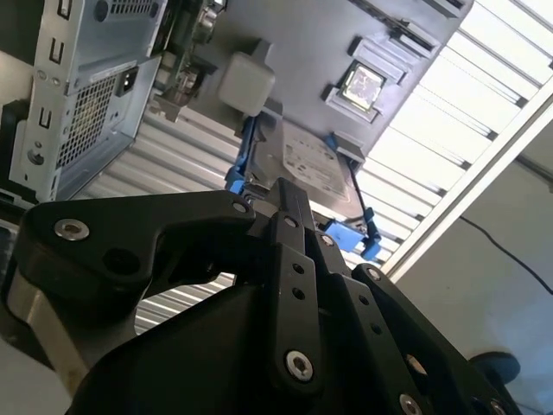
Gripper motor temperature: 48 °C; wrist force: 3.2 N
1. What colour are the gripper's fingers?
Black.
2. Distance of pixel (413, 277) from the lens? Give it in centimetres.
154.1 cm.
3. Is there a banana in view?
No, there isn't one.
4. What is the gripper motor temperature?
The gripper motor temperature is 48 °C.
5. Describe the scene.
A gripper is positioned over a ribbed metal work surface. Beyond it are an open metal computer case, a hard drive with blue clips beside it, and a grey fixture holding a small square chip.
